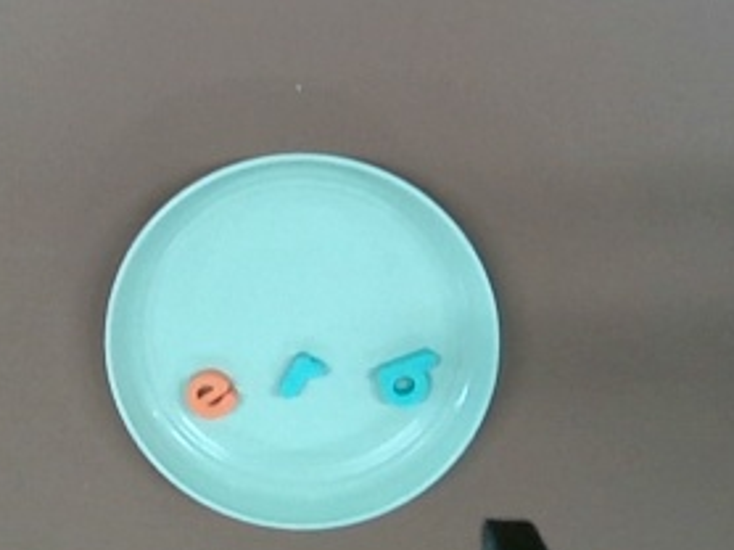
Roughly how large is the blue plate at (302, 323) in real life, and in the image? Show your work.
Real size ≈ 20.0 cm
Opposite edges: (106, 341), (497, 341)
Apparent size = 497 - 106 = 391 px
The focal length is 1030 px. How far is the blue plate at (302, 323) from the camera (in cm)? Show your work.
Distance = focal length · real size / apparent size = 1030 · 20.0 / 391 = 52.7 cm
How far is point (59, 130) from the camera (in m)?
0.52
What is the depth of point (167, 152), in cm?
52.2
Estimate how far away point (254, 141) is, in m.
0.52
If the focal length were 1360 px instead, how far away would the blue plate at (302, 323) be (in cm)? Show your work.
Distance = focal length · real size / apparent size = 1360 · 20.0 / 391 = 69.6 cm
